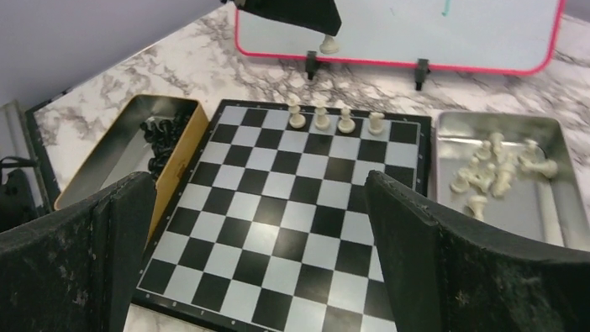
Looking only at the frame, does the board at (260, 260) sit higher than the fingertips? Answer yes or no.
no
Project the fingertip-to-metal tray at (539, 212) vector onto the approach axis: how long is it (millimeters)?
84 millimetres
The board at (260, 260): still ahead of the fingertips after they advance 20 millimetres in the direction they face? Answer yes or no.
yes
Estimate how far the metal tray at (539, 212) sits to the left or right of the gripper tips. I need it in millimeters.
right 267 millimetres
